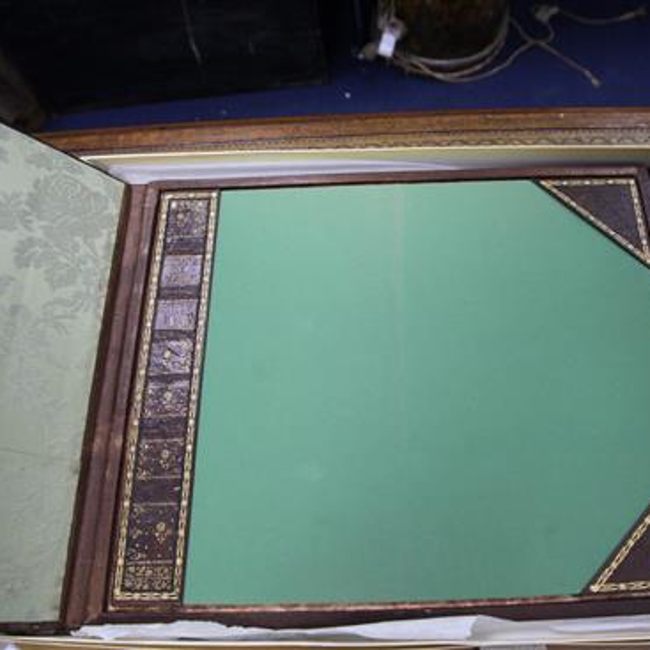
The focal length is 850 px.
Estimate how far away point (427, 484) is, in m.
0.836
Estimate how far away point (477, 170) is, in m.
0.970
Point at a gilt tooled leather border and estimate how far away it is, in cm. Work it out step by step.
Location: (165, 404)
Edge pixels: (144, 599), (190, 192)
Size in the image = sqrt((190 - 144)**2 + (599 - 192)**2) = 410 px
True size ~ 41.7 cm
Distance = focal length * true size / size in the image = 850 * 41.7 / 410 = 86.5 cm
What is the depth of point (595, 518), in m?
0.820
